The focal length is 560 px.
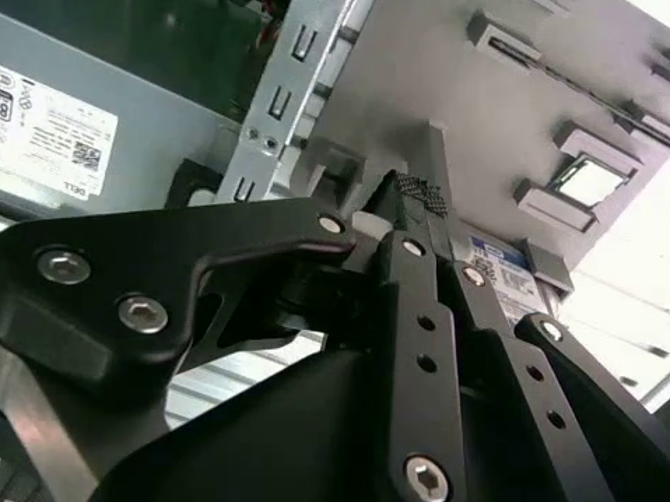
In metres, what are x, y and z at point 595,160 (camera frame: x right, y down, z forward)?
(0.168, -0.059, 0.346)

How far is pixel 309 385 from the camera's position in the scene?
0.262 ft

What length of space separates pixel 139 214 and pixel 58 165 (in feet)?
0.522

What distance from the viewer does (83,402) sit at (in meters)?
0.071

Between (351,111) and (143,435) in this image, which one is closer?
(143,435)

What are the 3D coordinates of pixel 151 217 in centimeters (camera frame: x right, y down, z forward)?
(-2.9, -0.5, 9.1)

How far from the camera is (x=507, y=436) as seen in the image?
84mm

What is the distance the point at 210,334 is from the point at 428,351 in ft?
0.126

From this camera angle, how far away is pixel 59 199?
23.5cm

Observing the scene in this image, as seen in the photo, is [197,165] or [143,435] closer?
[143,435]

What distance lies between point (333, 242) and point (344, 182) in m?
0.256

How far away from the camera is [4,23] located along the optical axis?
19.6cm

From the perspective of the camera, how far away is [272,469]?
0.214 feet

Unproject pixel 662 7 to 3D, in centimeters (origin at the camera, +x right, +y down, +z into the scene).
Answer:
(19.2, -14.3, 30.8)

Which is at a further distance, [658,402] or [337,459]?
[658,402]

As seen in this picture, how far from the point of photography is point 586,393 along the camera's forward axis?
103 millimetres

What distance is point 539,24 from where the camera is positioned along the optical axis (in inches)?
12.38

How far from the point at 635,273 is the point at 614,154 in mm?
119

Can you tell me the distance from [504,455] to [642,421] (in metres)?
0.033

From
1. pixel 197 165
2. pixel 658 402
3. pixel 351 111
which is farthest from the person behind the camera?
pixel 658 402

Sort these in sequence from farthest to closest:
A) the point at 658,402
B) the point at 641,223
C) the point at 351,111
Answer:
1. the point at 658,402
2. the point at 641,223
3. the point at 351,111

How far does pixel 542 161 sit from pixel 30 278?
34.4cm

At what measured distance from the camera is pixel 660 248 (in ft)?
1.306
